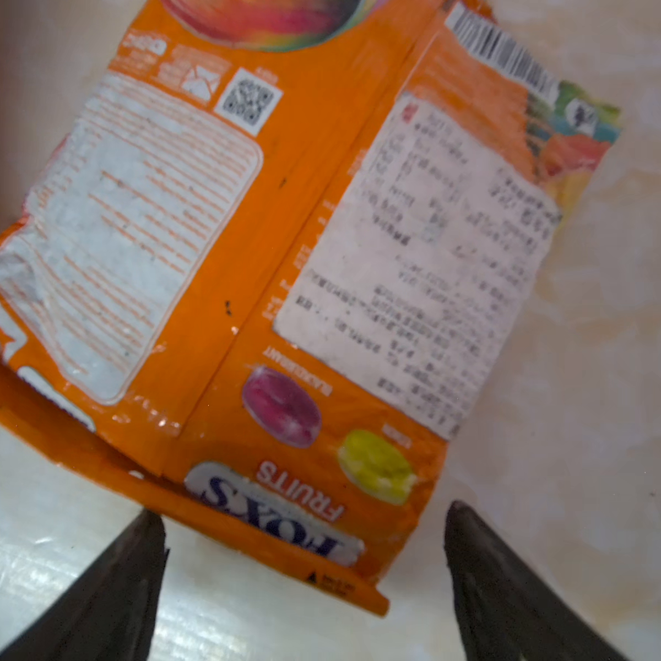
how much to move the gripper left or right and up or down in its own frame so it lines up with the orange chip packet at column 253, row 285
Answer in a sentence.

In the gripper's own frame, pointing the fingers straight at the orange chip packet at column 253, row 285 calls for a shift of 9 millimeters left and 57 millimeters up.

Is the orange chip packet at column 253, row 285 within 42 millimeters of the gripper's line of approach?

nope

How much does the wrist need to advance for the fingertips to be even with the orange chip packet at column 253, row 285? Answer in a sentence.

The forward offset of the orange chip packet at column 253, row 285 from the gripper's fingertips along the approach axis is 12 millimeters.

